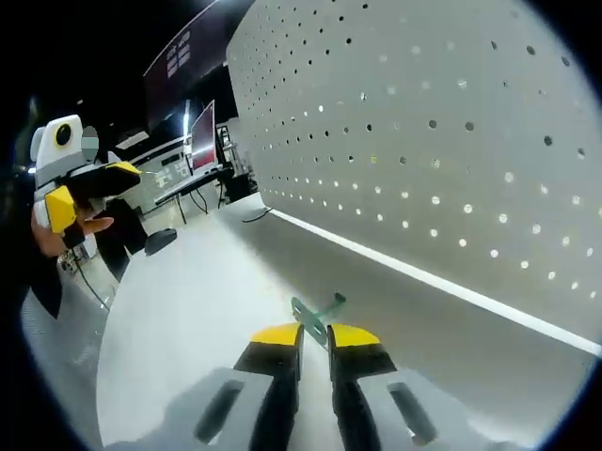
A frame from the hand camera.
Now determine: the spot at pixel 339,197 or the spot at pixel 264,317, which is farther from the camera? The more distant is the spot at pixel 339,197.
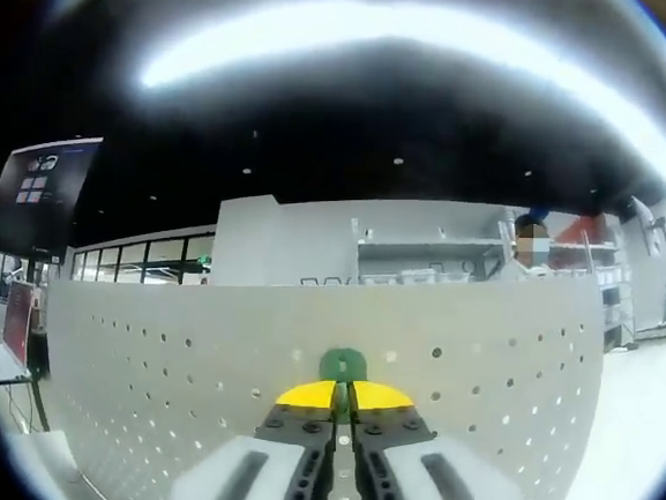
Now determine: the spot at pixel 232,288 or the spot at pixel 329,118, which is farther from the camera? The more distant is the spot at pixel 329,118.
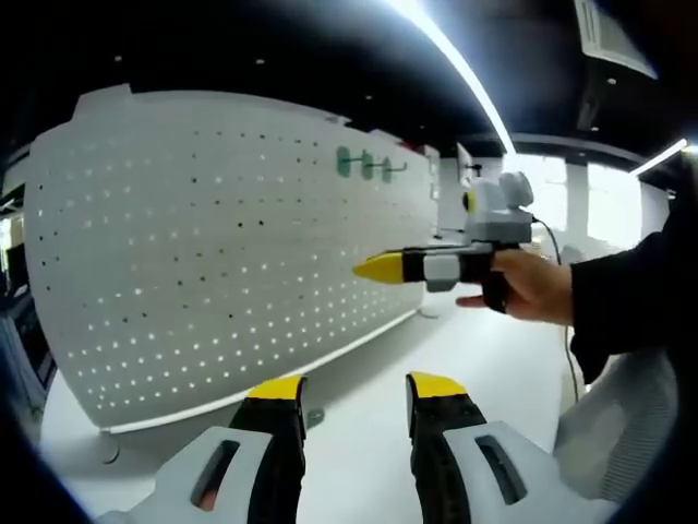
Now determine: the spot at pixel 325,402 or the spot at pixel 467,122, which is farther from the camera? The more distant is the spot at pixel 467,122.
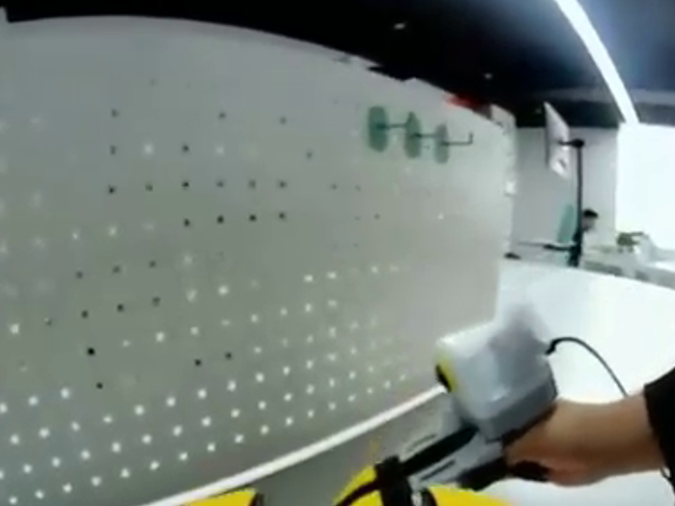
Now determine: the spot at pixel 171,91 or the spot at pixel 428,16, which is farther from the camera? The more distant is the spot at pixel 428,16.
